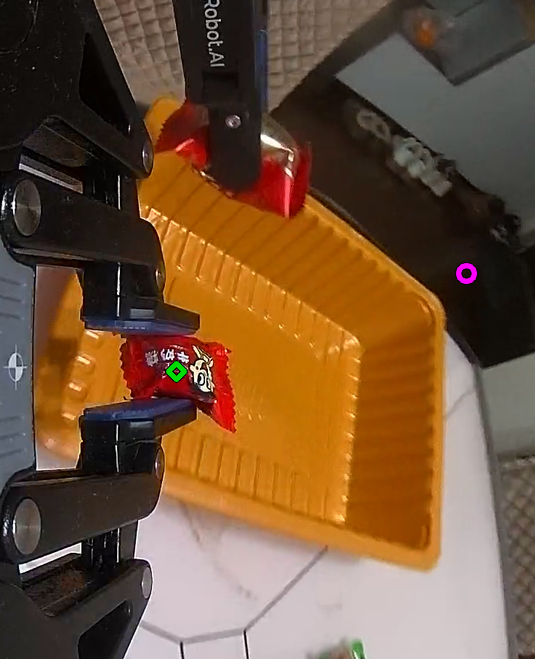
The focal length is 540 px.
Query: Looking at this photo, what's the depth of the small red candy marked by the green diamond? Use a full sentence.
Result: The camera is separated from the small red candy marked by the green diamond by 13.9 cm.
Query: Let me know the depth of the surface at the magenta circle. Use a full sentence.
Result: The camera sees the surface at the magenta circle at a depth of 242.8 cm.
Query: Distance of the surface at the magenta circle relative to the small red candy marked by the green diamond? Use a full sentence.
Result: The segment joining the small red candy marked by the green diamond and the surface at the magenta circle has a length of 249.6 cm.
